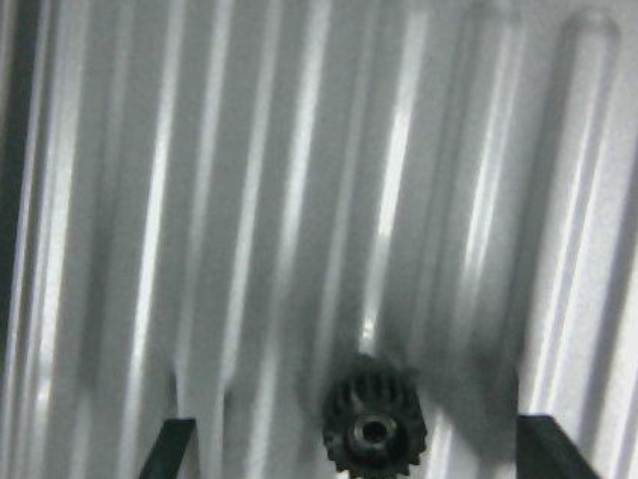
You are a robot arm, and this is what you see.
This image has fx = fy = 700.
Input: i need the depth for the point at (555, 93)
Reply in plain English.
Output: The point at (555, 93) appears at a camera distance of 15.0cm.
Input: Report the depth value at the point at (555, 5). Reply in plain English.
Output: The image puts the point at (555, 5) at a depth of 14.6cm.
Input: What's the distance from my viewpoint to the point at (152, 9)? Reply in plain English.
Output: From the viewpoint of this photo, the point at (152, 9) is 14.5cm away.
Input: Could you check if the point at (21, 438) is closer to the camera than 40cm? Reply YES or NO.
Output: YES
